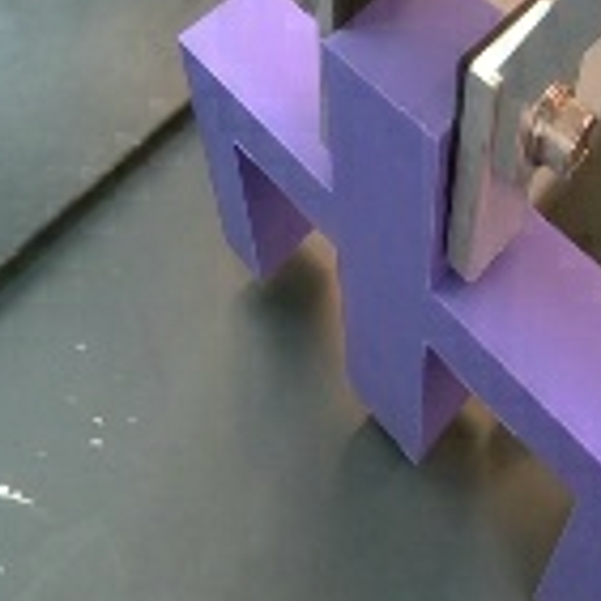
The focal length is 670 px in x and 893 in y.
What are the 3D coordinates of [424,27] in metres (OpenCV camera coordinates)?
(0.026, -0.044, 0.140)

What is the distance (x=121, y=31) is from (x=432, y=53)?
179 mm

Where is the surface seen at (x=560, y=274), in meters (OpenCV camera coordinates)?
(0.061, -0.005, 0.152)

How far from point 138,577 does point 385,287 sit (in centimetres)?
10.1

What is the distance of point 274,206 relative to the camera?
236 mm

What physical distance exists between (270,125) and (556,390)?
92 mm

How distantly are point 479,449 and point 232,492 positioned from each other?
0.257 ft

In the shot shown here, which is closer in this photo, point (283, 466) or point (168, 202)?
point (283, 466)

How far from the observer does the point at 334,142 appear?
0.518 ft

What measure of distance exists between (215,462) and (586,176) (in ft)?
0.450

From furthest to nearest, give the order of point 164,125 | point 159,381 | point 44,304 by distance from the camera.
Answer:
1. point 164,125
2. point 44,304
3. point 159,381

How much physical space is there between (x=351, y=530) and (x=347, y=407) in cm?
3.2

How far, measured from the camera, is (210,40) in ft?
0.660

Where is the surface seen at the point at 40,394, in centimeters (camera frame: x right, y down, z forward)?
(-8.9, 2.4, 24.1)

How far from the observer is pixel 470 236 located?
0.446 ft

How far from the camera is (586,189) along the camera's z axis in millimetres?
205

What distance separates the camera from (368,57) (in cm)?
13.9

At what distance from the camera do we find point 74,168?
271mm

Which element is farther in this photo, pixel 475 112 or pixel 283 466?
pixel 283 466

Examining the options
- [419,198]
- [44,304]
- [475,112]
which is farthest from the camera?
[44,304]

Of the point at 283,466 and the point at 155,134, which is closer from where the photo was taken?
the point at 283,466

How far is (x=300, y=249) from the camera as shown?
25.4 centimetres

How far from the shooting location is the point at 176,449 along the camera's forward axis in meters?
0.222
